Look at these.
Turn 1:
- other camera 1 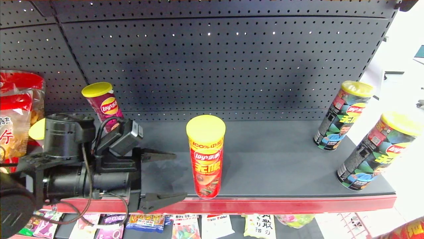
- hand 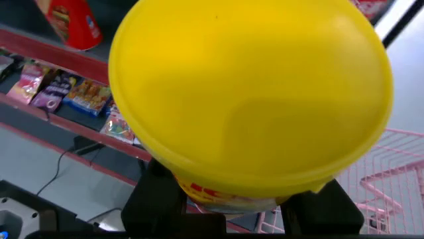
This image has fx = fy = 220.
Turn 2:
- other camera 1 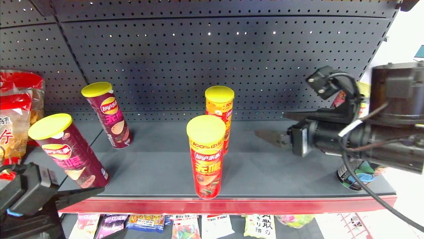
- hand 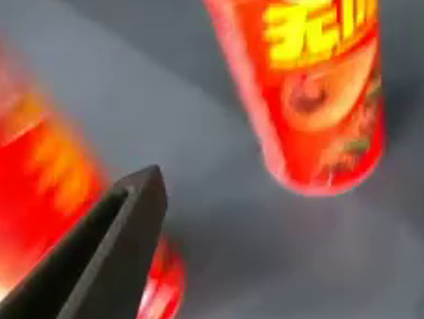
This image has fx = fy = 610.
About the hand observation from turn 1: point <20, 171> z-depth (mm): 1193
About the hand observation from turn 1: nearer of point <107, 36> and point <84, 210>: point <107, 36>
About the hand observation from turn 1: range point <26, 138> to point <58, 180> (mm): 321
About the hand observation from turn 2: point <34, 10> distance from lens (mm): 460
